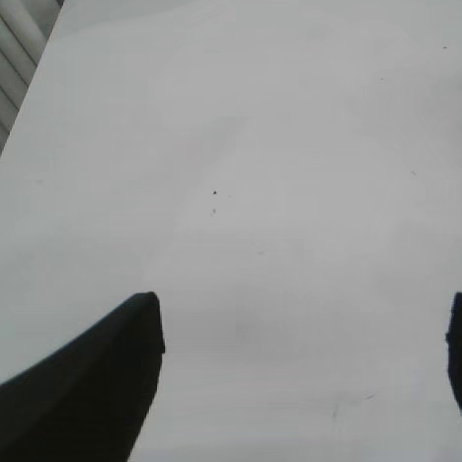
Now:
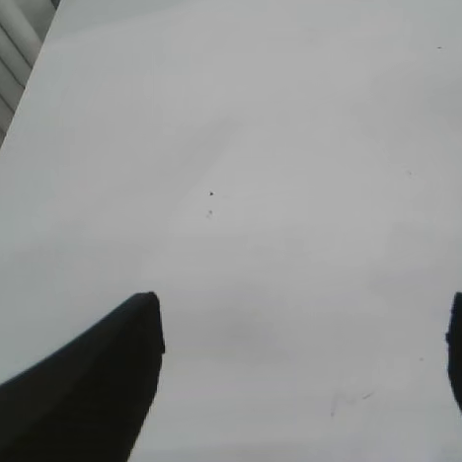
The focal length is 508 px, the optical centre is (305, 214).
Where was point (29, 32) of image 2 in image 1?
[33, 29]
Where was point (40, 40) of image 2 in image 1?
[45, 38]
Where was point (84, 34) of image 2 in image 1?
[88, 31]
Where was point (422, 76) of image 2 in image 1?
[426, 76]
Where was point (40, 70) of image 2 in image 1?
[45, 67]
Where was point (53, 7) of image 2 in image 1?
[58, 5]
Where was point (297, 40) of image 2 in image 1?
[302, 40]
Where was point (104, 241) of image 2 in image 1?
[106, 239]
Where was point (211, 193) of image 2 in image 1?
[215, 192]
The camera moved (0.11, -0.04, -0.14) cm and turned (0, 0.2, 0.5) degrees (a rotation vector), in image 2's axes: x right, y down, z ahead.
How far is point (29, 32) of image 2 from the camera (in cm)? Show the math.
Match in image 1: (33, 29)
Lens distortion: small
With the camera's turn undone = (33, 29) rotated by (0, -0.2, -0.5) degrees = (29, 31)
Parallax in y = 31 − 32 = -1 px, too small to triangulate
Estimated depth ≈ 70.3 cm
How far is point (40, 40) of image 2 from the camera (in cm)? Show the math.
Match in image 1: (45, 38)
Lens distortion: small
With the camera's turn undone = (45, 38) rotated by (0, -0.2, -0.5) degrees = (41, 40)
Parallax in x = 41 − 40 = 1 px, too small to triangulate
Estimated depth ≈ 72.9 cm
